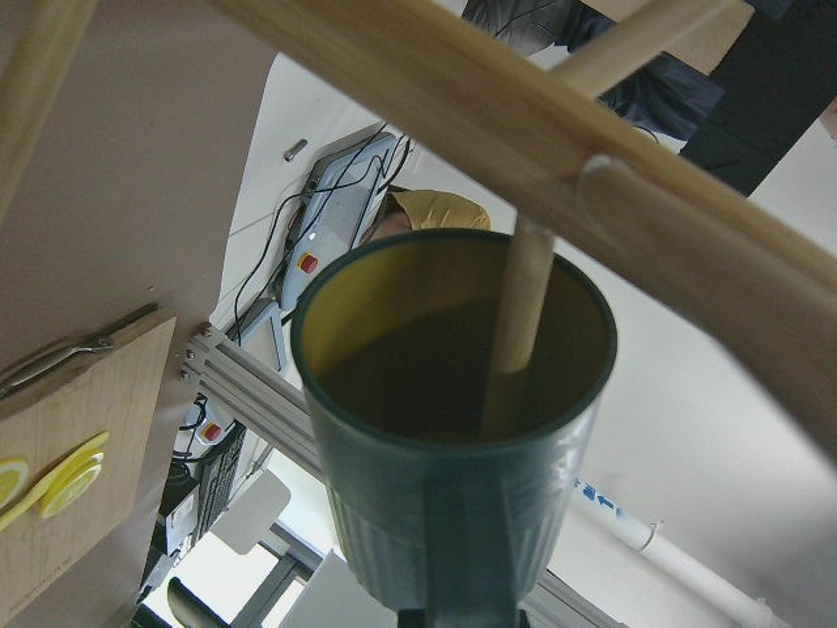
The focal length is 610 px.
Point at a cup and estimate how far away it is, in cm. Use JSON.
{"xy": [449, 513], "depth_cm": 12.0}
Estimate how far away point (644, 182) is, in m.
0.116
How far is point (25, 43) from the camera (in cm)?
11.8
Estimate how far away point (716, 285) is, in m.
0.114
